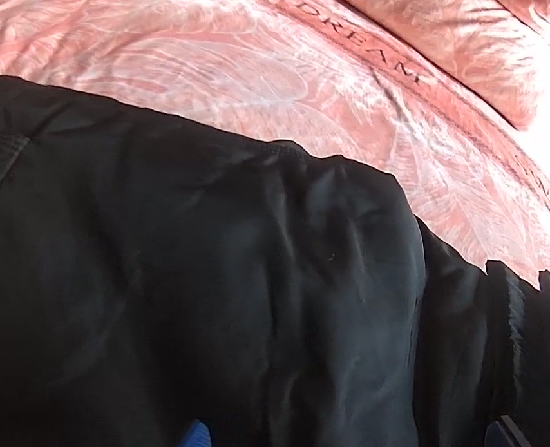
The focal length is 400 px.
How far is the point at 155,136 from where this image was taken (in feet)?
0.617

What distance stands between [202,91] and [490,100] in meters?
0.491

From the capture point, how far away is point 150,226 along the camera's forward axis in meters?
0.161

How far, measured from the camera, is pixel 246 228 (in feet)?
0.580

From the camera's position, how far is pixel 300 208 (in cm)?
19.6

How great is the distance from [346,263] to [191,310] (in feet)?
0.256

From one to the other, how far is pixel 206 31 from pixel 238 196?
0.272 metres

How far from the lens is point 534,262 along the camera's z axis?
343mm

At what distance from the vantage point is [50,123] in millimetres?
171

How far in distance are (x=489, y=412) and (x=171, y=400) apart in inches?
6.07

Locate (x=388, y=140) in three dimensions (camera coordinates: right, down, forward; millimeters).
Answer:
(105, -82, 362)

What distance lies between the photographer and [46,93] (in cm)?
18.5

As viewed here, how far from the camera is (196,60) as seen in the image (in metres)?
0.329

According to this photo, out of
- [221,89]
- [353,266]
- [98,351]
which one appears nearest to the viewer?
[98,351]

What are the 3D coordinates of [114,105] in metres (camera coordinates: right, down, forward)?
(-0.087, -0.066, 0.194)

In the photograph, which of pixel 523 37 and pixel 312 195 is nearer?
pixel 312 195

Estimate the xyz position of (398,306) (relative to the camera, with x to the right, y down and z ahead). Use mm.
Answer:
(62, 41, 187)

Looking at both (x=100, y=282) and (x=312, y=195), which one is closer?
(x=100, y=282)

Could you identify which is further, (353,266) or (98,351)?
(353,266)

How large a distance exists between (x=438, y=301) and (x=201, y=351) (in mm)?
130

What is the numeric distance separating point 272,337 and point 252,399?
0.089 ft

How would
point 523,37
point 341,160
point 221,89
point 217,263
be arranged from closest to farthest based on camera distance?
point 217,263
point 341,160
point 221,89
point 523,37

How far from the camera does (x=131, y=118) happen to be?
7.49 inches
